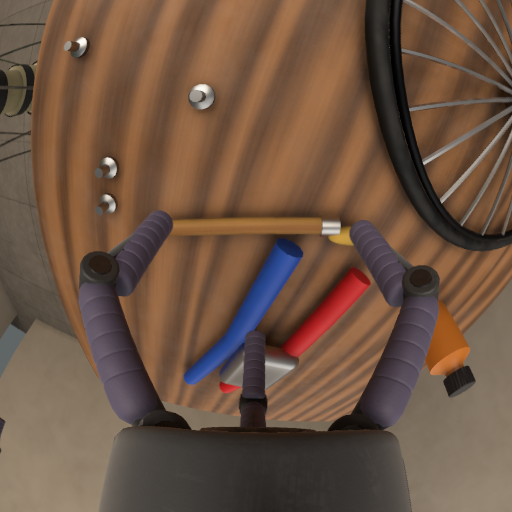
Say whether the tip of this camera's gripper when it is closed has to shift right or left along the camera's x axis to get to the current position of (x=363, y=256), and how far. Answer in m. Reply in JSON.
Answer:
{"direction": "right", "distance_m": 0.045}

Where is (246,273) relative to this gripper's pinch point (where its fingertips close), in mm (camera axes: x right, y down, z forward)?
(-12, 11, 135)

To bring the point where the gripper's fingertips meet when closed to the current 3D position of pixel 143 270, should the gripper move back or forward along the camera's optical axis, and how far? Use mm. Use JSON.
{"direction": "back", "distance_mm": 48}

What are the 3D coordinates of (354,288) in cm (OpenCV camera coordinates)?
(10.5, 3.5, 23.8)

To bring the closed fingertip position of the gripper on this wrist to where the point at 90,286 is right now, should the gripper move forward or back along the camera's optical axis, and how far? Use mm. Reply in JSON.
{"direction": "back", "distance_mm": 70}

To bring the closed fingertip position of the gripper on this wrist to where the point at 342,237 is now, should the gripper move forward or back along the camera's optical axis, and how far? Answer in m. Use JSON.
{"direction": "forward", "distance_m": 0.082}

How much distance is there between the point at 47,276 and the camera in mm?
1373

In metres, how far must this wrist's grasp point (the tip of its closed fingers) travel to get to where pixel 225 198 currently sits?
0.109

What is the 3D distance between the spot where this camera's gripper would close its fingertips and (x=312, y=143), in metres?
0.125

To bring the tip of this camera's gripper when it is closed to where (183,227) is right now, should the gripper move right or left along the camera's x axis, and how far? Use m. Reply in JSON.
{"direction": "left", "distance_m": 0.070}

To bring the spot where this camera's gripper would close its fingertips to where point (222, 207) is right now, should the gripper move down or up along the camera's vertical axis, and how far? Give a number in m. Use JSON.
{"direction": "up", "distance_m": 0.054}

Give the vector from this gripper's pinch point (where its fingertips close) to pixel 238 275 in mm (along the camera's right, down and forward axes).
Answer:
(-21, 14, 137)

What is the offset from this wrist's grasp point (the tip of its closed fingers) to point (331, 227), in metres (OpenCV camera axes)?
(0.067, -0.034, 0.079)

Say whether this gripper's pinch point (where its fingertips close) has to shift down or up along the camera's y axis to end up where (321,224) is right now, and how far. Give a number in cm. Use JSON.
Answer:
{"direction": "up", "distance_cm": 3.7}

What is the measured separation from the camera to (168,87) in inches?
6.10

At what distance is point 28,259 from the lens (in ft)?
4.214

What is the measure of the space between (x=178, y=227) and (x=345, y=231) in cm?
15.7

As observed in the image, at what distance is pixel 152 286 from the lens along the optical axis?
28.2 centimetres
